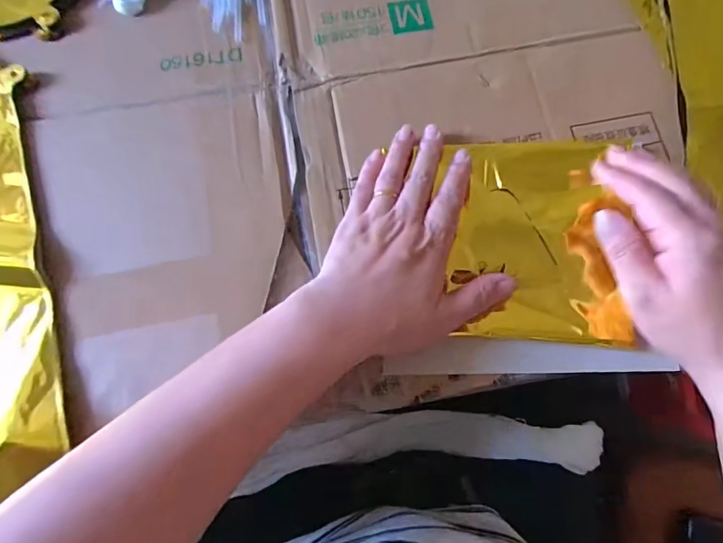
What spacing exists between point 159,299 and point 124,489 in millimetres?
122

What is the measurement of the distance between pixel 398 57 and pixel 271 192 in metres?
0.147

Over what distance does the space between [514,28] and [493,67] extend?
0.134 ft

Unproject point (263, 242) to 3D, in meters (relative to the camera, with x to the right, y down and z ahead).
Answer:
(-0.066, -0.021, 0.315)

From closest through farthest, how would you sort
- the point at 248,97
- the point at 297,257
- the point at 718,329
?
the point at 718,329 → the point at 297,257 → the point at 248,97

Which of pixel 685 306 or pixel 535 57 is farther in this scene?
pixel 535 57

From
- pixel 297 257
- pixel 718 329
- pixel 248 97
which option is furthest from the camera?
pixel 248 97

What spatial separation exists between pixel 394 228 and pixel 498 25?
0.204 metres

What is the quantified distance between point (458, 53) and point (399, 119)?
76 mm

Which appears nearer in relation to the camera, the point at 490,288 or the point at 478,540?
the point at 490,288

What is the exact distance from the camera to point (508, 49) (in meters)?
0.333

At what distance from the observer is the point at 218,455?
0.241 metres

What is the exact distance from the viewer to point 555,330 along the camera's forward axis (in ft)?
0.925

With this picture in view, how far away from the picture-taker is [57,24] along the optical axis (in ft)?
1.249

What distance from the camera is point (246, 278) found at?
0.310m

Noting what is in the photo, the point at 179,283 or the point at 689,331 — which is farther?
the point at 179,283

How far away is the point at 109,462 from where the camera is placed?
0.224 metres

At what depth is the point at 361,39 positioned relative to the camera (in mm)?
348

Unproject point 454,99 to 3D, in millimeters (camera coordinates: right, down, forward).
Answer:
(73, -133, 328)

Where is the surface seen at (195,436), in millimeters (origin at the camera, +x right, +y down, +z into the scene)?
(-83, 83, 239)

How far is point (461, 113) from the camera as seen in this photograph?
0.325 m

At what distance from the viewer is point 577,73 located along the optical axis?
0.324 metres

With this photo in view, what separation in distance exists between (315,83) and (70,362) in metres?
0.256
